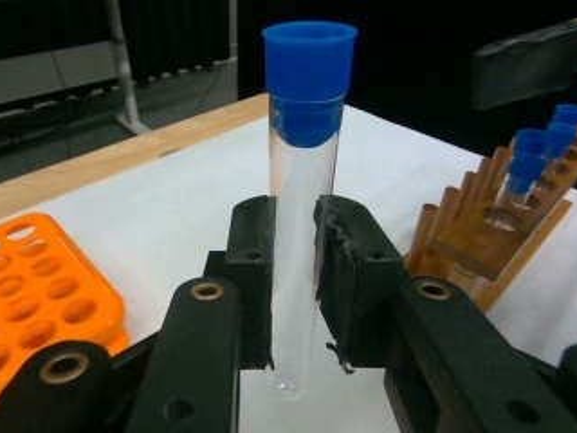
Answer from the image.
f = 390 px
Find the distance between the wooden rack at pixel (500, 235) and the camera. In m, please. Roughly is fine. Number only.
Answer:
0.2
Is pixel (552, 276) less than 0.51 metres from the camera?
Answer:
yes
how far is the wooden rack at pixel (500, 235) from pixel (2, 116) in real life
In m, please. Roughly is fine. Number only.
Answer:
2.2
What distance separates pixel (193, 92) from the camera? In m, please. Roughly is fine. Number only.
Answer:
2.2
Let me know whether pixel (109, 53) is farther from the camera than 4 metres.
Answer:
no
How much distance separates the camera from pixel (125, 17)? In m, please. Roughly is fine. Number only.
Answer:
2.0
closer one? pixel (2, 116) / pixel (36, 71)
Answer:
pixel (36, 71)
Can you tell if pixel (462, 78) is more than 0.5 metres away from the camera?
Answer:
yes
